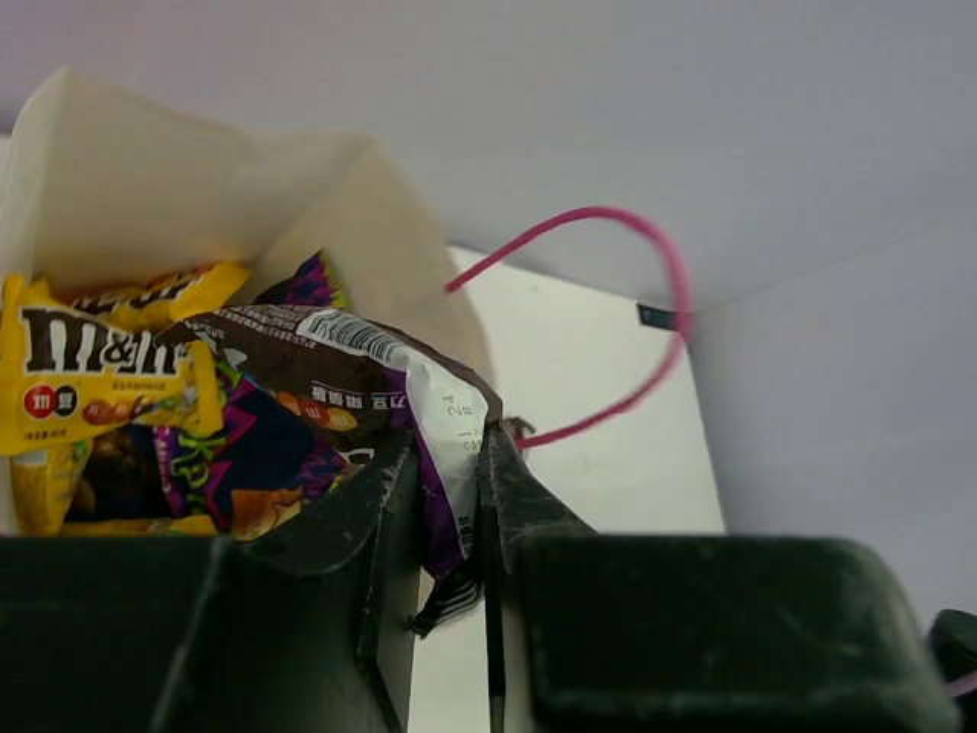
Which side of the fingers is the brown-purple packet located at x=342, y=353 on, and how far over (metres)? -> 0.029 left
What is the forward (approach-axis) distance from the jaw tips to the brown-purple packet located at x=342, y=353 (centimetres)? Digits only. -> 1.7
